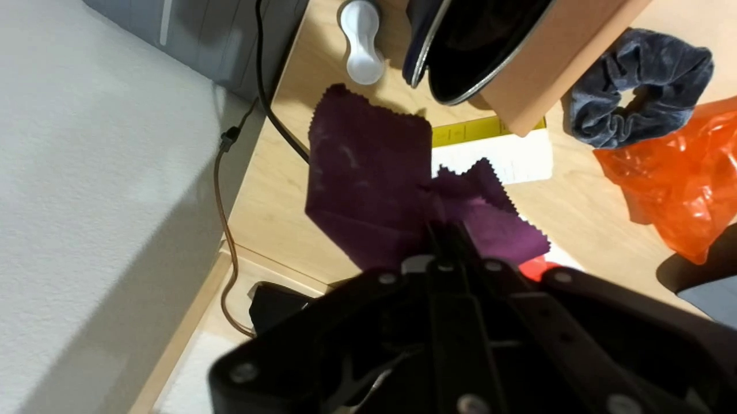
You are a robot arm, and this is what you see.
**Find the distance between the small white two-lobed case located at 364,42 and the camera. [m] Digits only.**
0.327

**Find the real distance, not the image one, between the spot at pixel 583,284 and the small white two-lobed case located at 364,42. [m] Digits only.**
0.265

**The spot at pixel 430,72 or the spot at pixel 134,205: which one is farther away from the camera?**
spot at pixel 134,205

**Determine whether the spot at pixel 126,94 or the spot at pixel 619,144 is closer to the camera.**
spot at pixel 619,144

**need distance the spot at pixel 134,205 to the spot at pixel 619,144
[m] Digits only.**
0.805

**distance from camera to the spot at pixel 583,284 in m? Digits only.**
0.116

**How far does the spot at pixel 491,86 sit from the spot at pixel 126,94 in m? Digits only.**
0.925

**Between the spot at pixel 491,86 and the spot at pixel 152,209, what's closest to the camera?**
spot at pixel 491,86

